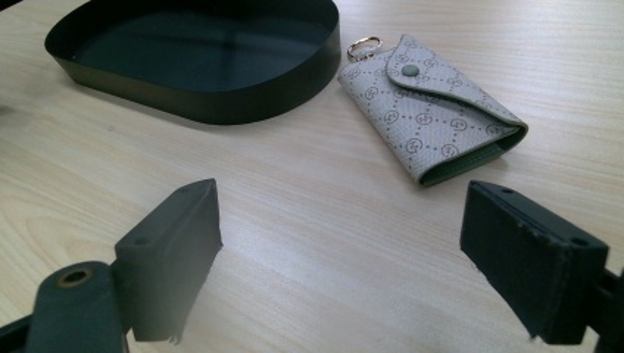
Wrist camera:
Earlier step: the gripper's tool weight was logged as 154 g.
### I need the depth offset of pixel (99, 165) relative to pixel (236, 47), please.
around -6.9 cm

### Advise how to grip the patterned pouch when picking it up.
Grip gently across its opposite sides

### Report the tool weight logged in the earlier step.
The logged tool weight was 154 g.

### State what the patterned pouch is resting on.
The patterned pouch is resting on a light wood-grain table.

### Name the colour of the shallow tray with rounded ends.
Black

